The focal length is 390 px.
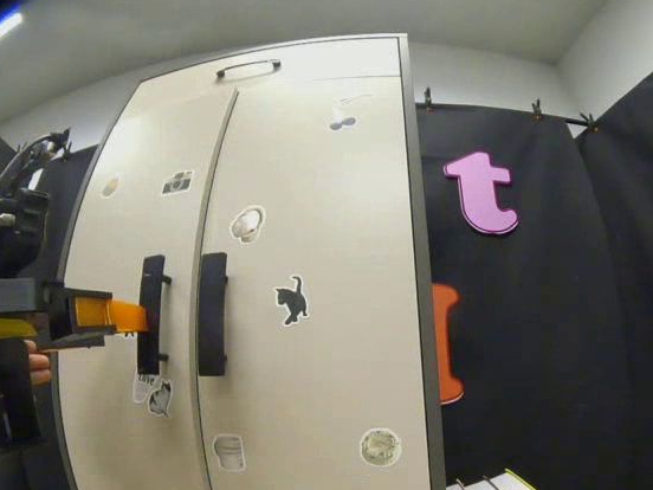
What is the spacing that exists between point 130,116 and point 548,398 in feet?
3.601

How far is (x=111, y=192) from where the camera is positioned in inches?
20.61

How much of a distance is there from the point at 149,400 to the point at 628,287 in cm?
102.0

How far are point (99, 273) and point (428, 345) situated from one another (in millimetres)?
450

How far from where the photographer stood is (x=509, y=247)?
33.53 inches

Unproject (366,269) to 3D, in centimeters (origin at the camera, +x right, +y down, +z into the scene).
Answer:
(4.3, 3.0, 40.9)

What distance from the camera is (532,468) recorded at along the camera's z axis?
0.605 meters

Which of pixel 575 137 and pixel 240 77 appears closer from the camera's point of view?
pixel 240 77

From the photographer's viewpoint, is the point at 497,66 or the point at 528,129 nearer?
the point at 528,129

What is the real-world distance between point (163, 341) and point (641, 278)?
3.226 ft

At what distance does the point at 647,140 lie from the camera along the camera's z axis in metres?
0.685

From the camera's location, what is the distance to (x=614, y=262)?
30.43 inches

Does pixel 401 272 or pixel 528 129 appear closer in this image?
pixel 401 272

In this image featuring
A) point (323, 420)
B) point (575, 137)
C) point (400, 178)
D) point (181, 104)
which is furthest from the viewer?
point (575, 137)

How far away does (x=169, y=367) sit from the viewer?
398 mm

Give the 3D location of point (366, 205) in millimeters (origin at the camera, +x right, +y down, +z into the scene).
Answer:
(45, -53, 440)

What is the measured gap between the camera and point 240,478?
1.112ft

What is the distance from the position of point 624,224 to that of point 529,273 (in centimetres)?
32.5

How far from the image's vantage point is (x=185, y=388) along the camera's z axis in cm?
38.5

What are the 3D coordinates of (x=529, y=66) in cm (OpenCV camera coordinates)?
(101.5, -121.4, 168.6)

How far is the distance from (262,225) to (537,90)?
1835 mm

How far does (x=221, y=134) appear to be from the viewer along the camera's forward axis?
0.526 meters

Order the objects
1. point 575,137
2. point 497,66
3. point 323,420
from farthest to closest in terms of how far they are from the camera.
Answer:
point 497,66, point 575,137, point 323,420
